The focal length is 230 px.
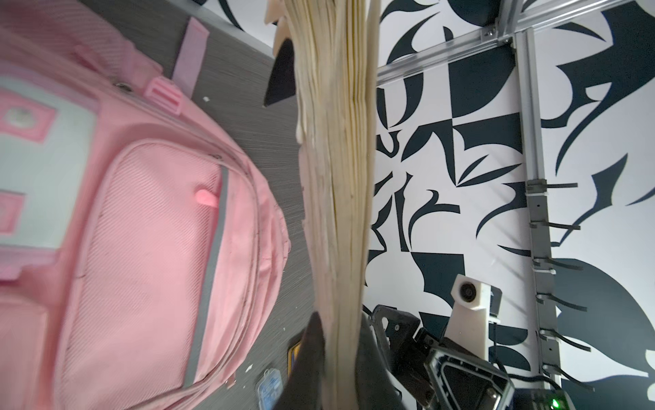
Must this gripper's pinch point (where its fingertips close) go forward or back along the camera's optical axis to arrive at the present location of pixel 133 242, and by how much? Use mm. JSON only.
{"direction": "forward", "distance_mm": 104}

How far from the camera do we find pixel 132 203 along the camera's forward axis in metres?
0.195

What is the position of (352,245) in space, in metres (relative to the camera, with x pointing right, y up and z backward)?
(0.005, -0.014, -0.070)

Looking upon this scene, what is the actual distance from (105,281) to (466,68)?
71.9cm

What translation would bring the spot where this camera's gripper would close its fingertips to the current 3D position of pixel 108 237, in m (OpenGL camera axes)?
(-0.182, 0.020, -0.090)

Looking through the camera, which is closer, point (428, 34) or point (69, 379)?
point (69, 379)

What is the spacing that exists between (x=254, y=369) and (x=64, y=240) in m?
0.311

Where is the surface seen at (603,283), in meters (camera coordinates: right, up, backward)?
(0.548, -0.166, -0.467)

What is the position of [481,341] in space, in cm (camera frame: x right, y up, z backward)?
(15.0, -14.0, -23.6)

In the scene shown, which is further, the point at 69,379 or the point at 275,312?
the point at 275,312

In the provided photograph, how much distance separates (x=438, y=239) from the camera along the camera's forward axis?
0.621 m

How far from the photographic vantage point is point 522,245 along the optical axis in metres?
0.531

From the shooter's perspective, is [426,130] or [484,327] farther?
[426,130]

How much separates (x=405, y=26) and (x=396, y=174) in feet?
1.079

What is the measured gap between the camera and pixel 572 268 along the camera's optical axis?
1.451 ft

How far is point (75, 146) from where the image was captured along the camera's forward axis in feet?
0.566

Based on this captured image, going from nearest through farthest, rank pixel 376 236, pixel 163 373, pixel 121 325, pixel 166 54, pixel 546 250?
pixel 121 325 < pixel 163 373 < pixel 166 54 < pixel 546 250 < pixel 376 236

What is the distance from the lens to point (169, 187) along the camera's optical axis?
218 millimetres

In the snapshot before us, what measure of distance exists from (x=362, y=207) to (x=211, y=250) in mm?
225

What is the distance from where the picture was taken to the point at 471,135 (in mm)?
563

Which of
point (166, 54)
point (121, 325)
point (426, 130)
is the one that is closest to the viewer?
point (121, 325)

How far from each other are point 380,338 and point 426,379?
0.190ft

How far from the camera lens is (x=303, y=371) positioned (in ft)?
0.209

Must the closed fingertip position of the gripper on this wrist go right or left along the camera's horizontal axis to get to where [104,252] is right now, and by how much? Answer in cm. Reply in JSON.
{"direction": "left", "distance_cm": 18.3}

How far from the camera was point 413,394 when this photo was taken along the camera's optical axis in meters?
0.240

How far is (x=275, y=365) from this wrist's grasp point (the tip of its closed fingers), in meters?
0.399

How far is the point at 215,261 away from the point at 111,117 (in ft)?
0.491
